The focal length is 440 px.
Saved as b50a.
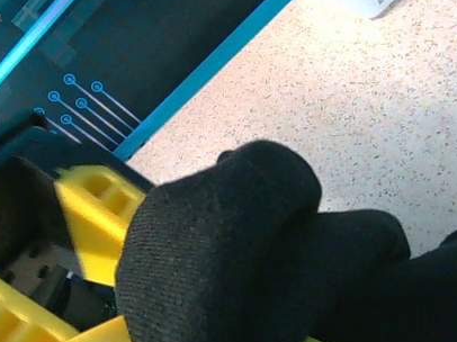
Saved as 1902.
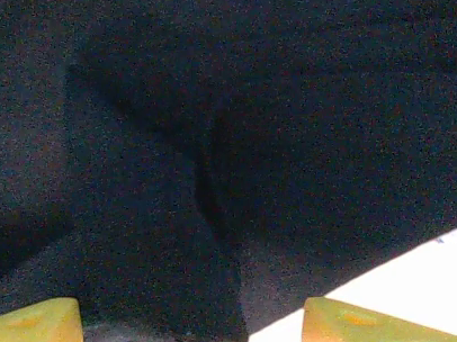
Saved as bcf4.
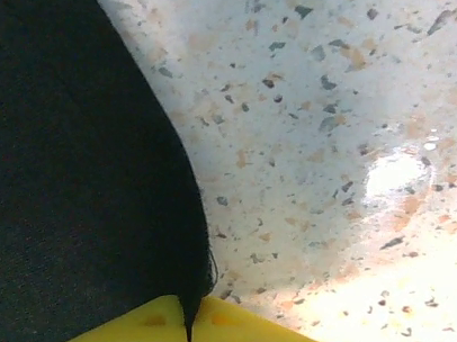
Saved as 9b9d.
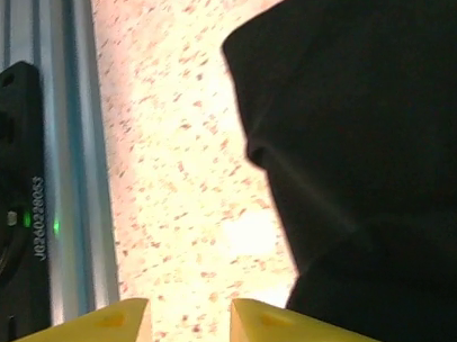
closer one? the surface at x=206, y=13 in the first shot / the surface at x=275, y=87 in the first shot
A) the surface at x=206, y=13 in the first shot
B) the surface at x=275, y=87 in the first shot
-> B)
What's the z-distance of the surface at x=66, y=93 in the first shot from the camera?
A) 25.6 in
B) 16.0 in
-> A)
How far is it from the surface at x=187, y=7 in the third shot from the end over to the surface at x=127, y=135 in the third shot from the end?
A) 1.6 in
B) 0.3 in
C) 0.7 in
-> A)
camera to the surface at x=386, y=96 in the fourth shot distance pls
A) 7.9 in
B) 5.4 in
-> B)
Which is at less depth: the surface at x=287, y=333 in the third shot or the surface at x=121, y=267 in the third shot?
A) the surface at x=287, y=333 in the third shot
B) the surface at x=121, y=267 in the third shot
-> A)
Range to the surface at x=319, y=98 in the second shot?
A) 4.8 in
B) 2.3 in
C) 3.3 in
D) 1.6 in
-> A)
